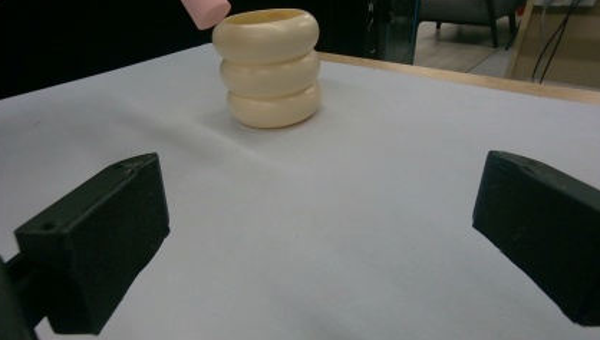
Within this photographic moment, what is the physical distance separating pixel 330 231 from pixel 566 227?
0.477ft

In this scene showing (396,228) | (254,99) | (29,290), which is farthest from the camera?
(254,99)

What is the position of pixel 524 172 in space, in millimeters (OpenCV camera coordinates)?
(47, 1, 65)

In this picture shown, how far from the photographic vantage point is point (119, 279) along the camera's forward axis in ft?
0.227

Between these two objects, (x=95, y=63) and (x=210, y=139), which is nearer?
(x=210, y=139)

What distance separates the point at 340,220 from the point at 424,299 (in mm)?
68

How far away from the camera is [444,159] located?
0.822ft

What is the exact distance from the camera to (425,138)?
0.922 ft

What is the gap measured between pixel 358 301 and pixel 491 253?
0.268 ft

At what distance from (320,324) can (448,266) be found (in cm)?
7.7

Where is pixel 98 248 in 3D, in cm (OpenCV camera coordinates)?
(-4.1, 1.6, 6.3)

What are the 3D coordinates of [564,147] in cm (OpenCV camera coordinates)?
(21.3, -1.9, 25.1)

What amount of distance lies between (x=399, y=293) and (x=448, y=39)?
3.741 metres

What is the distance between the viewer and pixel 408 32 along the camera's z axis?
1.871m

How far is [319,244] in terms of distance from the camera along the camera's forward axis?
18.8cm

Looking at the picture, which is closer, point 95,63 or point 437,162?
point 437,162

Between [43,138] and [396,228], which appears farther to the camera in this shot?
[43,138]

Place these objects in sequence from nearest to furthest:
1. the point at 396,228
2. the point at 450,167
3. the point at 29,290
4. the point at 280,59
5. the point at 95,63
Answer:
1. the point at 29,290
2. the point at 396,228
3. the point at 450,167
4. the point at 280,59
5. the point at 95,63

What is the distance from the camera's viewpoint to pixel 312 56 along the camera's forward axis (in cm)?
30.0

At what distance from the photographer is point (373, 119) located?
0.320 meters

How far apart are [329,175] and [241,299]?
0.383 ft

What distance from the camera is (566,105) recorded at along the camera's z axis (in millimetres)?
309

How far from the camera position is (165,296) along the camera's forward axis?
0.167m
